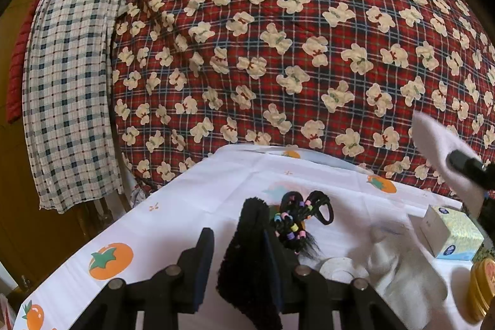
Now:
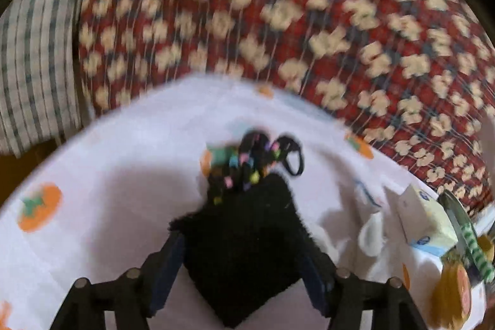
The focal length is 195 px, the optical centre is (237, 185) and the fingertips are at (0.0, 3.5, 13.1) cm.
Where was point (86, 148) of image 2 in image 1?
[148, 215]
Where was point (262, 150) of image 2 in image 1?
[298, 208]
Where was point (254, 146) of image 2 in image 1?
[291, 205]
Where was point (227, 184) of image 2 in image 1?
[277, 235]
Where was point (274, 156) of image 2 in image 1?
[308, 210]
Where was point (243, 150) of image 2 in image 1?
[283, 210]
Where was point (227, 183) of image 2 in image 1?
[277, 236]
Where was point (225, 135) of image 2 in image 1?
[266, 199]
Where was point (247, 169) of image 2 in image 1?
[290, 224]
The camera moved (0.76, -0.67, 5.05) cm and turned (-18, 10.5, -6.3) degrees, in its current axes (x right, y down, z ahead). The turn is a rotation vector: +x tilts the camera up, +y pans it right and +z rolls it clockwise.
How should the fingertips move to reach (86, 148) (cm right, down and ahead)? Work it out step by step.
Match in image 1: (148, 215)
Lens distortion: too large to triangulate
Depth by eye ≈ 18.5 cm
Right of the camera ≈ -18.8 cm
Down from the camera ≈ -4.6 cm
From the fingertips = (right, down, depth) - fingertips = (-18.8, -4.6, 18.5) - (0.0, 3.5, 13.1) = (-18.8, -8.1, 5.4) cm
Is that point where the fingertips would close? no
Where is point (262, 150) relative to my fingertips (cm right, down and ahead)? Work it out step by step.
Match in image 1: (298, 208)
Lens distortion: small
Without the rotation = (298, 208) rotated by (18, -10.5, 6.3) degrees = (261, 151)
Disparity in x = 261 - 262 = -1 px, too small to triangulate
Depth by eye ≈ 18.4 cm
Right of the camera = (x - centre x) * depth / focal length = (262 - 237) * 18.4 / 195 = 2.4 cm
Down from the camera = (y - centre y) * depth / focal length = (150 - 185) * 18.4 / 195 = -3.3 cm
From the fingertips = (right, down, depth) - fingertips = (2.4, -3.3, 18.4) - (0.0, 3.5, 13.1) = (2.4, -6.8, 5.3) cm
Is that point where the fingertips would close? no
